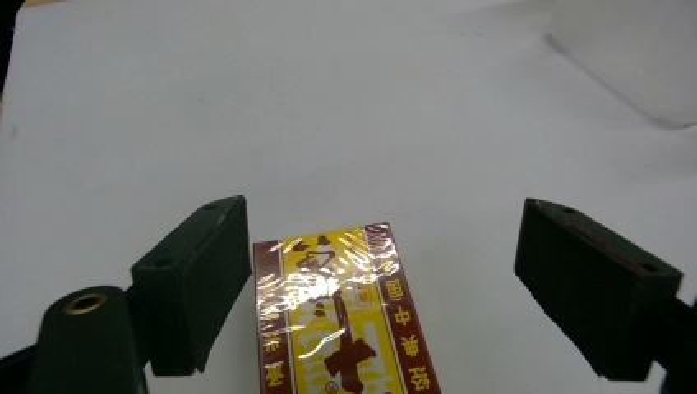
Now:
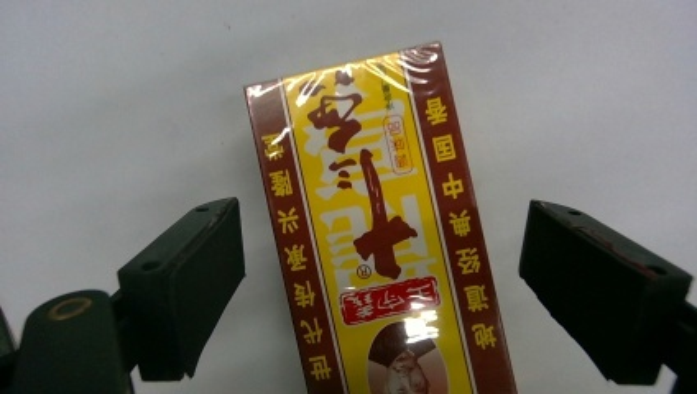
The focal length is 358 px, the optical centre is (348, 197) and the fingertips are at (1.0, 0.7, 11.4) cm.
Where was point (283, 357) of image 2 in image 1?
out of view
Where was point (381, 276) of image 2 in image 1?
[346, 392]
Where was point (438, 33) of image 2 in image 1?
[385, 218]
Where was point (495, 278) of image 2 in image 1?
out of view
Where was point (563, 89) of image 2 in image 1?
[481, 261]
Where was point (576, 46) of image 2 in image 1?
[484, 234]
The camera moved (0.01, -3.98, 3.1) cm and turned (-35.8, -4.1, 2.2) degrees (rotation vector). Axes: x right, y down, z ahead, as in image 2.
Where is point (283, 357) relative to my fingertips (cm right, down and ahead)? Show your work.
Same point in image 1: out of view, so can't triangulate
Estimated depth: about 13.2 cm
Right of the camera = (x - centre x) * depth / focal length = (283 - 348) * 13.2 / 358 = -2.4 cm
Down from the camera = (y - centre y) * depth / focal length = (357 - 197) * 13.2 / 358 = 5.9 cm
Offset = (right, down, depth) - fingertips = (-2.4, 5.9, 13.2) - (1.0, 0.7, 11.4) = (-3.4, 5.2, 1.8) cm
Would the fingertips close on that exact spot? no
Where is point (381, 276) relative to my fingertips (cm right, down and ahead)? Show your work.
Same point in image 1: (346, 392)
Lens distortion: small
Without the rotation = (346, 392) rotated by (35.8, 4.1, -2.2) degrees = (374, 151)
Shift in y = 151 - 276 = -125 px
Pixels from centre = 151 - 197 = -46 px
Depth = (focal length * move down - pixels from centre * move ahead) / shift = (358 * (-3.98) - (-46) * 3.1) / (-125) = (-1424.84 - (-142.6)) / (-125) = -1282.24 / (-125) = 10.3 cm
Right of the camera = (x - centre x) * depth / focal length = (381 - 348) * 10.3 / 358 = 0.9 cm
Down from the camera = (y - centre y) * depth / focal length = (276 - 197) * 10.3 / 358 = 2.3 cm
Offset = (right, down, depth) - fingertips = (0.9, 2.3, 10.3) - (1.0, 0.7, 11.4) = (-0.1, 1.6, -1.1) cm
Would the fingertips close on that exact spot? maybe
